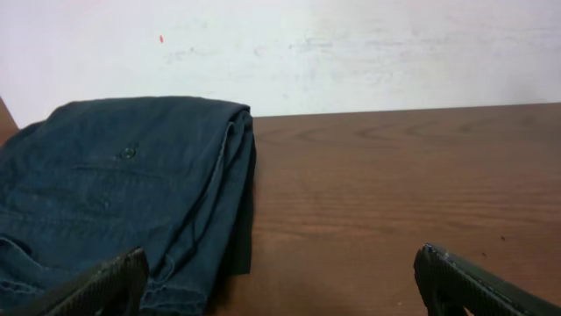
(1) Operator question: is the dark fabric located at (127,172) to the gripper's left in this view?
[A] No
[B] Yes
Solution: [B]
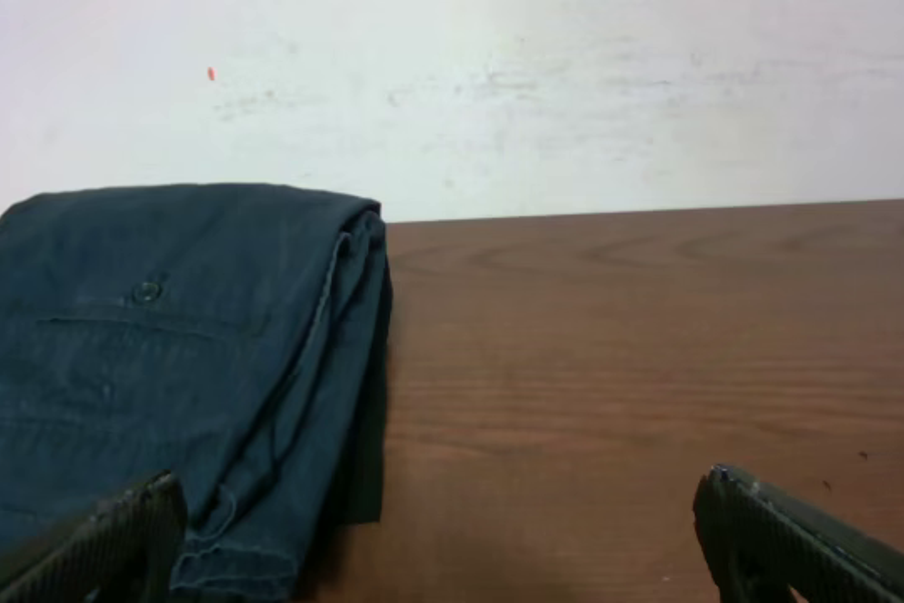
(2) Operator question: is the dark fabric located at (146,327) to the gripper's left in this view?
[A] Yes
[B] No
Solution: [A]
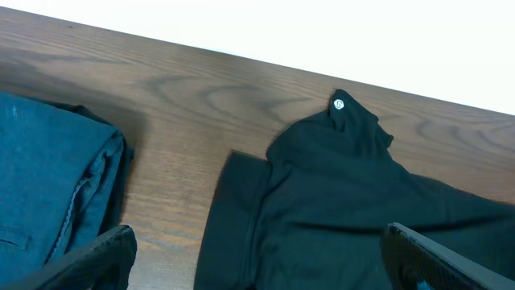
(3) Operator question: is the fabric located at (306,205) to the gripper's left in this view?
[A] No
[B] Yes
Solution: [A]
